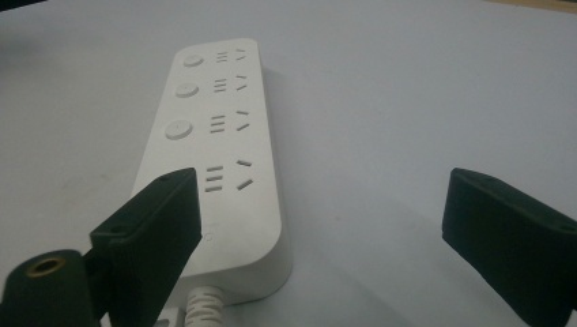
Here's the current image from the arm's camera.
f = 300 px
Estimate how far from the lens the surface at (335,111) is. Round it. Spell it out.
twenty-two centimetres
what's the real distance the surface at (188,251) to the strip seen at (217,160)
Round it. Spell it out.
seven centimetres
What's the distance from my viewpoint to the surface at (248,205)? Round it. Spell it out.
twelve centimetres
